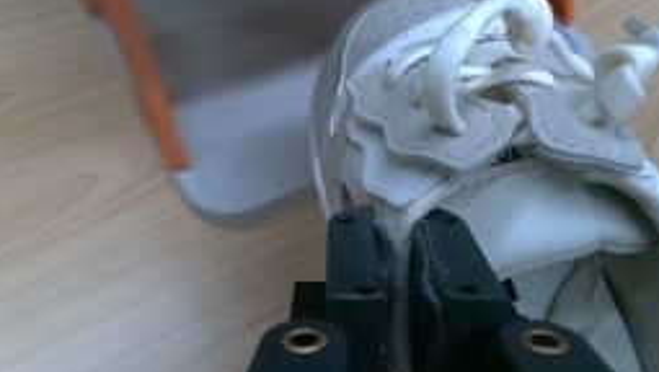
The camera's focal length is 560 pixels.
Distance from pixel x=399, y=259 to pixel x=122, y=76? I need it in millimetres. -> 219 mm
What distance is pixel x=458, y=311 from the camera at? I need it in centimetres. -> 7.5 cm
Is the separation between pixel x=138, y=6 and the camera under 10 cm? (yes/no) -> No
